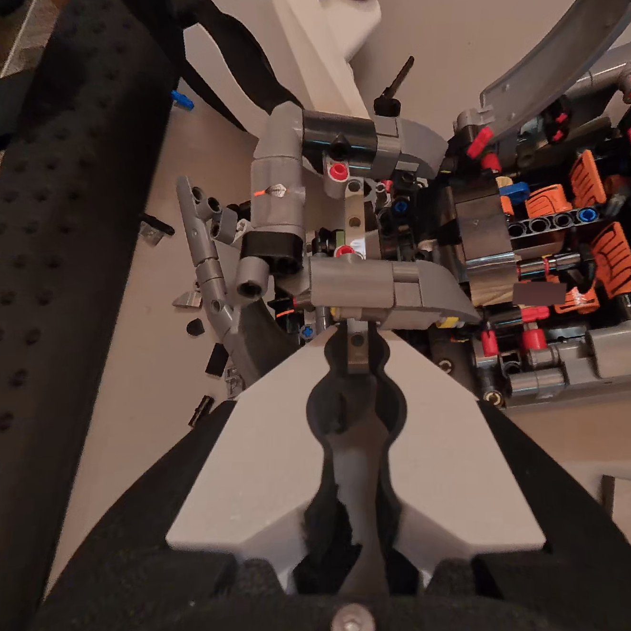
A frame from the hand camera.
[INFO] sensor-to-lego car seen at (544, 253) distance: 139 millimetres
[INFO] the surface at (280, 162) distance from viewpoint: 119 millimetres
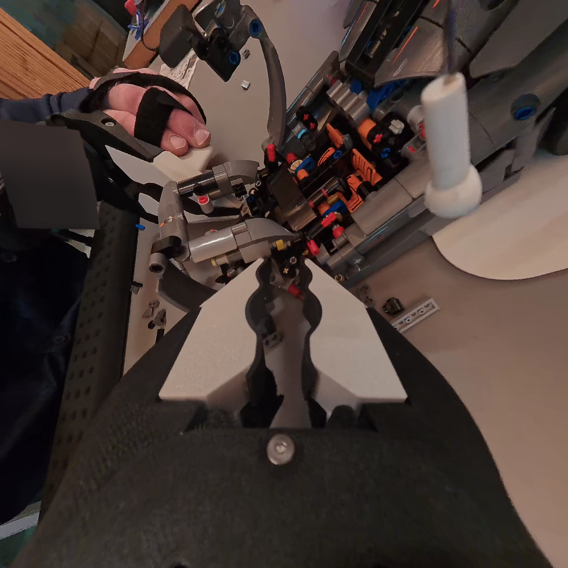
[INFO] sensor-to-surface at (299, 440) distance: 51 millimetres
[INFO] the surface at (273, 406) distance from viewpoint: 164 millimetres
